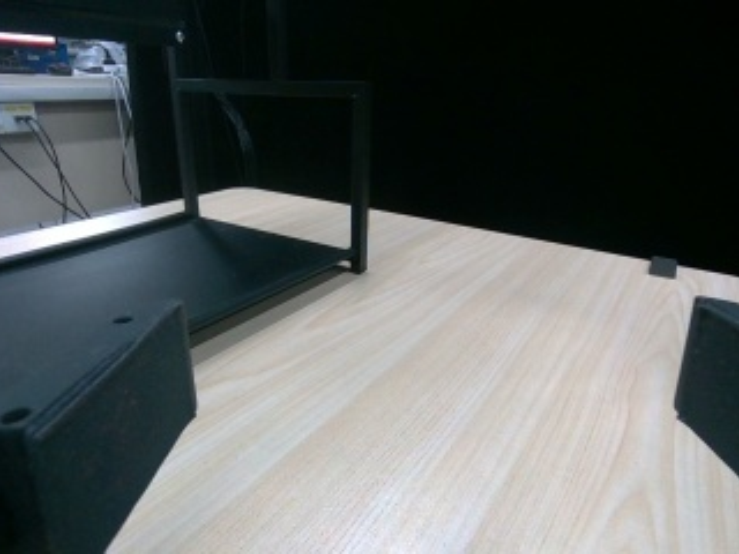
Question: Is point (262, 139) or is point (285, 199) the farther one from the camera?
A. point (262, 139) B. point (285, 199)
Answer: A. point (262, 139)

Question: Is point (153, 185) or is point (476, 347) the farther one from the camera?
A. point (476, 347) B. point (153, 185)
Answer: B. point (153, 185)

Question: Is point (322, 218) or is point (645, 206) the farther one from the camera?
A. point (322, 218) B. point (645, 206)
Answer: B. point (645, 206)

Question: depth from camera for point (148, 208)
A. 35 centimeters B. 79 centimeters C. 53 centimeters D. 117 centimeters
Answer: C. 53 centimeters

